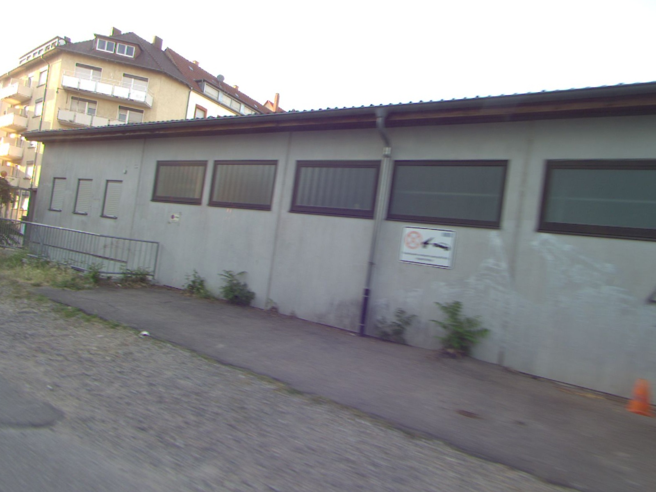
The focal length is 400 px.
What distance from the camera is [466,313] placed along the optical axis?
20.5ft

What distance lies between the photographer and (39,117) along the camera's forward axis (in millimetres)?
37193

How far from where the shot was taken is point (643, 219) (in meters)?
5.27

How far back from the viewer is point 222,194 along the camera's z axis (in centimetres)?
1073

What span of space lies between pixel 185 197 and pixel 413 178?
580 centimetres

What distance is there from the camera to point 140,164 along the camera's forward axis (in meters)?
10.9

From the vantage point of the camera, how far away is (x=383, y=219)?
7139mm

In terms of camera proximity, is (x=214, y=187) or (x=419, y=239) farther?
(x=214, y=187)

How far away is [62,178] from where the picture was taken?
12924 mm

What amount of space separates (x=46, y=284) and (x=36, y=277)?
0.22 metres

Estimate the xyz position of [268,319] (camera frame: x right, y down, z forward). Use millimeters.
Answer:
(-1127, 1337, 7643)

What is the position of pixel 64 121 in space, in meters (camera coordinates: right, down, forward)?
(-22.06, -10.00, 34.30)

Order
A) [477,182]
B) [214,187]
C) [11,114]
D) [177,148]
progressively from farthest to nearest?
[11,114], [177,148], [214,187], [477,182]

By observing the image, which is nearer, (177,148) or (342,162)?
(342,162)

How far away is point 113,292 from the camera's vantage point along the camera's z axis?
8229mm

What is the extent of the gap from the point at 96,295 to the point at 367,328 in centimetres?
513

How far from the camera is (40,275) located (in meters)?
8.23

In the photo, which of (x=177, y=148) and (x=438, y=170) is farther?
(x=177, y=148)

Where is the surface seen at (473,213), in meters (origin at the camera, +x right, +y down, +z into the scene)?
(2.30, -0.49, 6.38)

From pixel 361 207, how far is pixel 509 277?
273 cm

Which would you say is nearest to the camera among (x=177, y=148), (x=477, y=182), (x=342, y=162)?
(x=477, y=182)

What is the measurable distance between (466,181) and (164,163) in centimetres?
764

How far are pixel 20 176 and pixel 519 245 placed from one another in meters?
46.5
